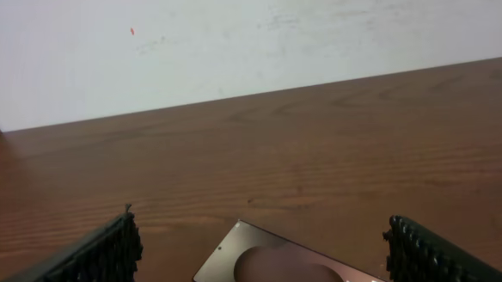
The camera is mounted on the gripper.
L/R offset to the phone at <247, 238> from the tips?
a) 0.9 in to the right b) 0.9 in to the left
b)
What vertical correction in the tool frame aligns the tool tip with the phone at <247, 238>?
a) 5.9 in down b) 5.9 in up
a)
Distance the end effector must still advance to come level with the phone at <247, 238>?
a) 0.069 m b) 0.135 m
b)
